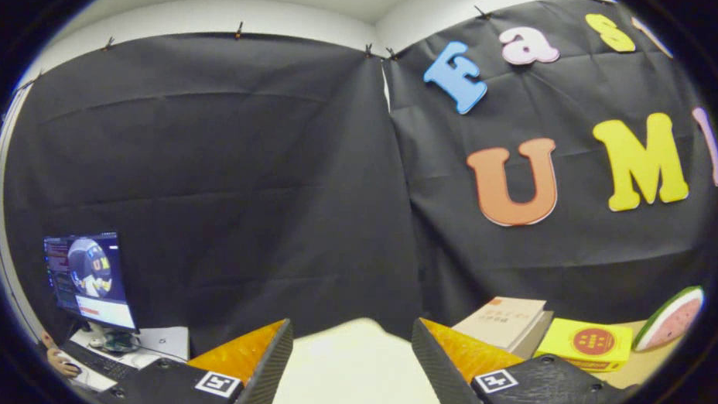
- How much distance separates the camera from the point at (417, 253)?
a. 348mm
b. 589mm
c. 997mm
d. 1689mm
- c. 997mm
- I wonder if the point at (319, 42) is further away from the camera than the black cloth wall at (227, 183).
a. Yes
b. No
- a. Yes
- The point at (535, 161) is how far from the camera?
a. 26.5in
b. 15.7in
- a. 26.5in
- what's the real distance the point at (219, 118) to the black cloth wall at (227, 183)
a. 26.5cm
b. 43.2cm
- a. 26.5cm
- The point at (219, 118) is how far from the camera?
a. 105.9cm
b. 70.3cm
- b. 70.3cm
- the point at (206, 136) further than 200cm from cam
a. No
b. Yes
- a. No
